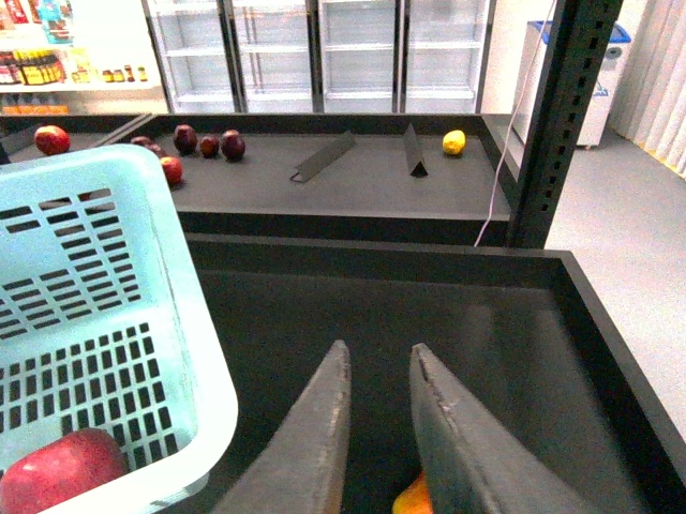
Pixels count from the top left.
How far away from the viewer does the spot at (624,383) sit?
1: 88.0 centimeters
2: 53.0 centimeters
2
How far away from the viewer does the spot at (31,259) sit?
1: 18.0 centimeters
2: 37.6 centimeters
2
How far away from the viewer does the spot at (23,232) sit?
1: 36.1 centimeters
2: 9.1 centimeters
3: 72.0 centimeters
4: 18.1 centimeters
1
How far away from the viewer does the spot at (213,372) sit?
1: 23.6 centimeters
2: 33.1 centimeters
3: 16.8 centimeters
1
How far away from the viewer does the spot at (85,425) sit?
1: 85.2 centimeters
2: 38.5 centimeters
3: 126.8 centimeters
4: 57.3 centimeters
2
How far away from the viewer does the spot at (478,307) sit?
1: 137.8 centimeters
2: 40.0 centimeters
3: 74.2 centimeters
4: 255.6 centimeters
3
